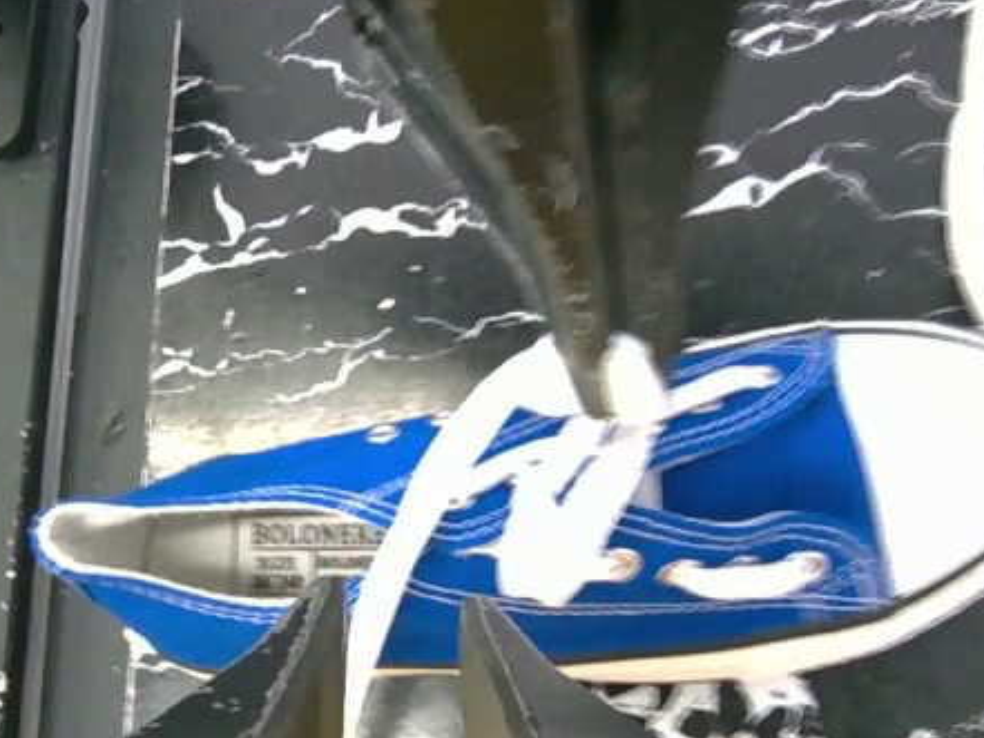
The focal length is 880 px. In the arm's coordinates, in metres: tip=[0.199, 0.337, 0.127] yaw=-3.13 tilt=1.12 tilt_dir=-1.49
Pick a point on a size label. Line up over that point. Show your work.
Size label: at (284, 551)
Going straight down, the gripper lands at: (438, 645)
Error right in the image ~ -0.049 m
Error up in the image ~ 0.031 m
Image right, in the arm's axes = (cos(yaw), sin(yaw)) = (cos(-3.13), sin(-3.13)) = (-1.000, -0.012)
Image up, in the arm's axes = (-sin(yaw), cos(yaw)) = (0.012, -1.000)
Move = error right * image right + error up * image up = -0.049 * (-1.000, -0.012) + 0.031 * (0.012, -1.000) = (0.049, -0.030) m
Goal = tip + move = (0.199, 0.337) + (0.049, -0.030) = (0.248, 0.307) m
Length of the move = sqrt(0.049**2 + (-0.030)**2) = 0.057 m
Lined up before the move (within 0.02 m)? 0.057 >= 0.02, so no
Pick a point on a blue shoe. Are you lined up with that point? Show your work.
Blue shoe: at (824, 489)
Going straight down, the gripper lands at: (438, 645)
Error right in the image ~ 0.094 m
Error up in the image ~ 0.035 m
Image right, in the arm's axes = (cos(yaw), sin(yaw)) = (cos(-3.13), sin(-3.13)) = (-1.000, -0.012)
Image up, in the arm's axes = (-sin(yaw), cos(yaw)) = (0.012, -1.000)
Move = error right * image right + error up * image up = 0.094 * (-1.000, -0.012) + 0.035 * (0.012, -1.000) = (-0.094, -0.036) m
Goal = tip + move = (0.199, 0.337) + (-0.094, -0.036) = (0.105, 0.301) m
Length of the move = sqrt((-0.094)**2 + (-0.036)**2) = 0.101 m
Lined up (within 0.02 m)? 0.101 >= 0.02, so no
